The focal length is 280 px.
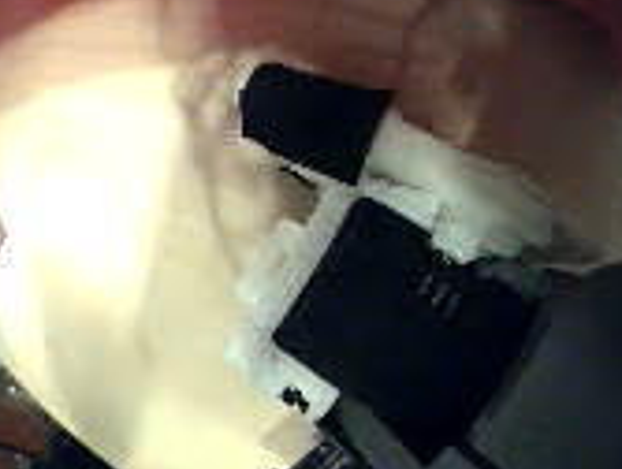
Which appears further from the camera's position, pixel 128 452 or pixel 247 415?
pixel 128 452

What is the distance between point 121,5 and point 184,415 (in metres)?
0.160

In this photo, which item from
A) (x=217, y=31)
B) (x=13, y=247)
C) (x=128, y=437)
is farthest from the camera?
(x=128, y=437)

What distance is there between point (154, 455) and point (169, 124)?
0.175 m

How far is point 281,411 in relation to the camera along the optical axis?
0.092m

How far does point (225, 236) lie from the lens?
7.6cm

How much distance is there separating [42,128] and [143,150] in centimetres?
5.4

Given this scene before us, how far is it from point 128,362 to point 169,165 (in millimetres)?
89

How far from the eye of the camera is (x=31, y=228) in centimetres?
8.5

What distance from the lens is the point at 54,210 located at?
80mm

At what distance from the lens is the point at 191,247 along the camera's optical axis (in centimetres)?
7.8

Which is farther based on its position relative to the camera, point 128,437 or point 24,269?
point 128,437

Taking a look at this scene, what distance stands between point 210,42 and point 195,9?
0.012 metres

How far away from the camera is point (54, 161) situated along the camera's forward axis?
74mm

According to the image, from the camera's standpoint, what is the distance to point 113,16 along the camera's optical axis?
0.059 meters

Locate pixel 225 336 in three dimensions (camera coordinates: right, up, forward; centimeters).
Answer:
(-2.6, -3.4, 8.5)

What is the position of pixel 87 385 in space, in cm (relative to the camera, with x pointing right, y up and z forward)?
(-11.5, -8.7, 11.0)

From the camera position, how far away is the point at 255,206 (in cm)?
7.3

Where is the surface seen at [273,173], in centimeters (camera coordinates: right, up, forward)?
(-0.9, 1.5, 7.0)

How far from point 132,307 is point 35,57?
0.366ft

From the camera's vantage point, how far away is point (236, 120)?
0.067 meters

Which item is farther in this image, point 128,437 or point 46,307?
point 128,437

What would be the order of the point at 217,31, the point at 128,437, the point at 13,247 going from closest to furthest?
the point at 217,31 < the point at 13,247 < the point at 128,437
